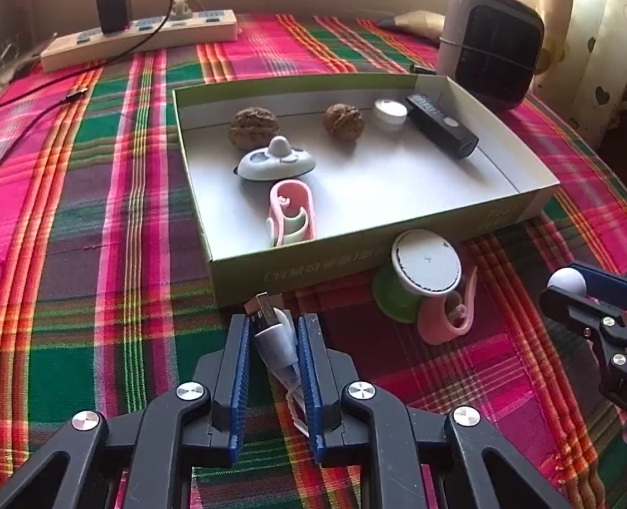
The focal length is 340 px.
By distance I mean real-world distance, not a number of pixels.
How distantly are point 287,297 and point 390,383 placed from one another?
62 millimetres

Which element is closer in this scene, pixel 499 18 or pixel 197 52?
pixel 499 18

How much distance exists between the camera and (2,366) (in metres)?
0.109

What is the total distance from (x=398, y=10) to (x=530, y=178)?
20.01 inches

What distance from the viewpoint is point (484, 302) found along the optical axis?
17.5cm

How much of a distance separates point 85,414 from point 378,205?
0.597ft

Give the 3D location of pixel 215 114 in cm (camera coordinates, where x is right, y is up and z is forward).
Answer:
(-6.8, 9.9, 22.3)

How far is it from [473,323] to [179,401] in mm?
149

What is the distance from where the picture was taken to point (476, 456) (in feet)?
0.190

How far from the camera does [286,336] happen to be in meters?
0.115

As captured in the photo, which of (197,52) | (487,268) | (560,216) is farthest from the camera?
(197,52)

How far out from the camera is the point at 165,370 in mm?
130

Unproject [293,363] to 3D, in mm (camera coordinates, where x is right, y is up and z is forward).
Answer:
(-6, -37, 114)

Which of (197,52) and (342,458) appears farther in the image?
(197,52)

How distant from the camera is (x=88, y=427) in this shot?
0.189ft

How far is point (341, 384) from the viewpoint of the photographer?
0.085m

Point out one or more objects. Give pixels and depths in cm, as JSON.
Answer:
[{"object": "white USB plug", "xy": [272, 334], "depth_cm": 11.3}, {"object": "white cap", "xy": [390, 114], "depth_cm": 23.8}, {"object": "pink clip", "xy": [292, 212], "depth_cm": 17.2}, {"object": "black remote", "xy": [442, 125], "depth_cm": 23.8}, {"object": "shallow green box", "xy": [361, 248], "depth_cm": 15.2}, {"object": "grey spinner", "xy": [275, 162], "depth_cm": 17.9}]

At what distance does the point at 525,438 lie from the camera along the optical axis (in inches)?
5.13
